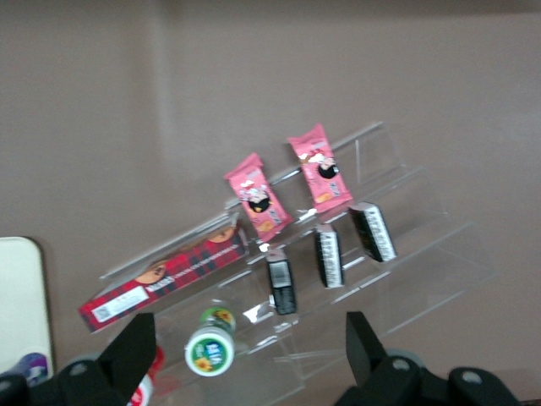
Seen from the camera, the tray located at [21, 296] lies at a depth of 53.4 centimetres.
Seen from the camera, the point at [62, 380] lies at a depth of 9.2 centimetres.
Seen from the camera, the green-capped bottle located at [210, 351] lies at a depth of 38.5 centimetres.
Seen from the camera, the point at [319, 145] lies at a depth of 47.6 centimetres.
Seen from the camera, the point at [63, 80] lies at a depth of 51.4 centimetres.
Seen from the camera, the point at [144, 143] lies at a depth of 52.8 centimetres.
